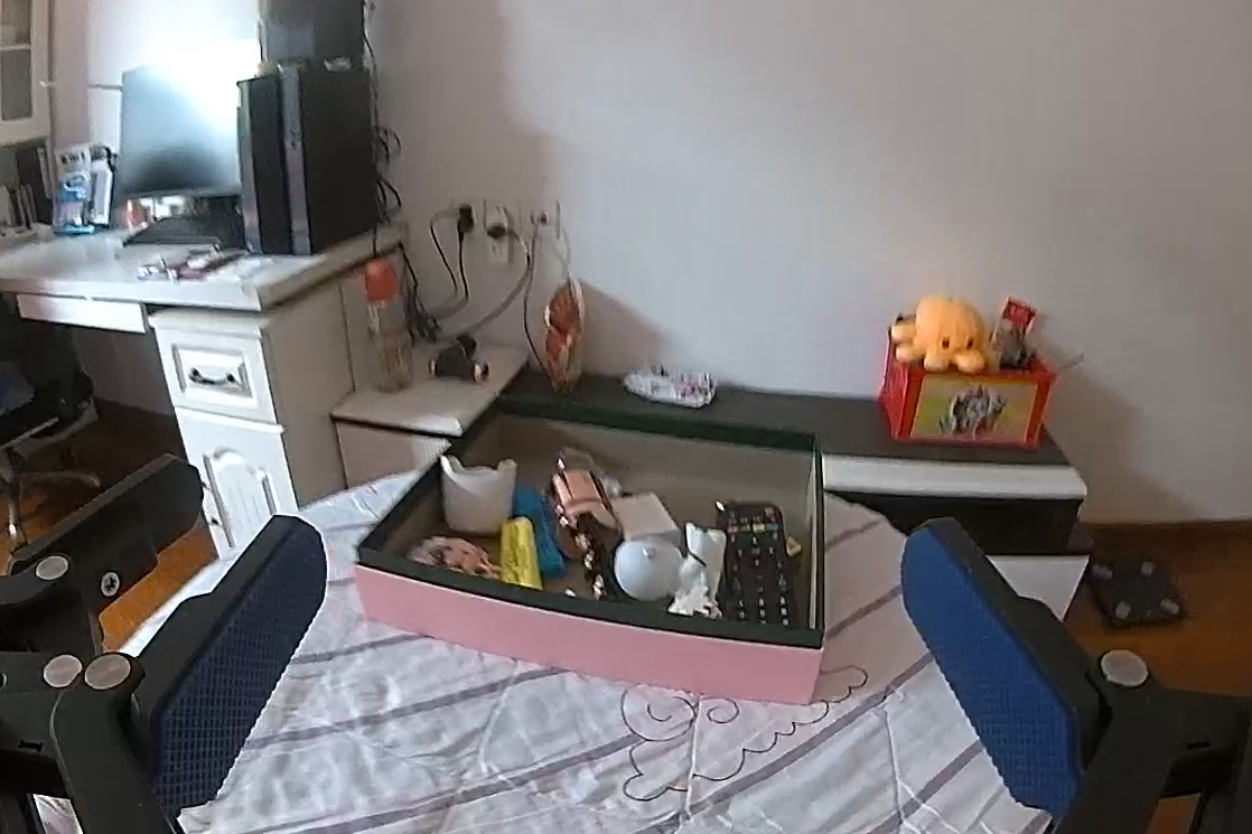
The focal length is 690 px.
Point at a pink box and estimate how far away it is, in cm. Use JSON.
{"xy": [576, 630], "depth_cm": 35.8}
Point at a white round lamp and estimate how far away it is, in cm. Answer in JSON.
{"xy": [645, 567], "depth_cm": 40.3}
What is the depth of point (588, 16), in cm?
132.8
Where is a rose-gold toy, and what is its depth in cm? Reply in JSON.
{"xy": [579, 506], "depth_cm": 45.7}
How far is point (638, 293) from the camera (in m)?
1.49
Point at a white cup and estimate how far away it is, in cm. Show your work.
Location: (473, 494)
Edge pixels: (442, 496), (512, 498)
Size in the image = sqrt((512 - 442)^2 + (498 - 496)^2) = 70 px
Actual size ≈ 5.0 cm
Depth = focal length * actual size / size in the image = 690 * 5.0 / 70 = 49.3 cm
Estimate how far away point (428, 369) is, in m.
1.45
